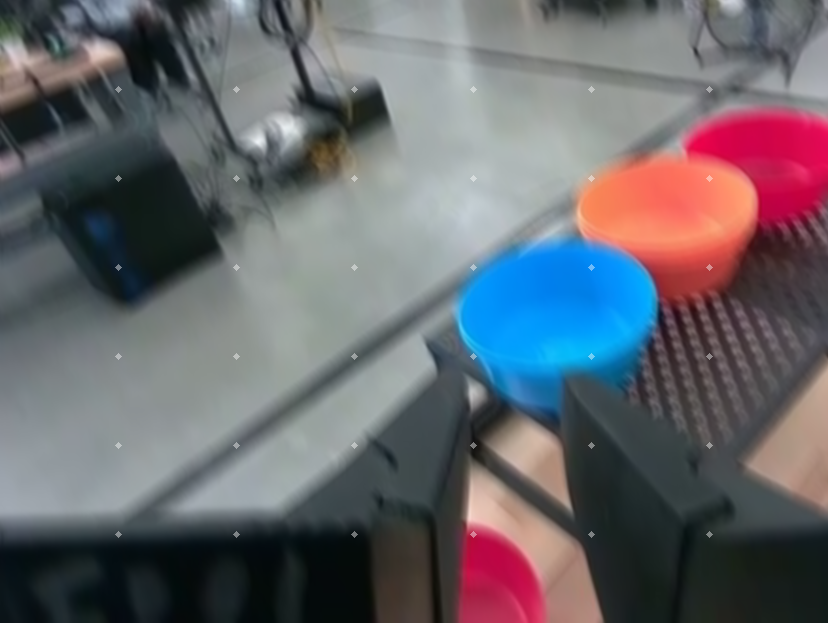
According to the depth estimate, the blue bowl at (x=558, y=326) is 41 cm from the camera.
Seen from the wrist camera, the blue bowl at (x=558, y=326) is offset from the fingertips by 5 cm right.
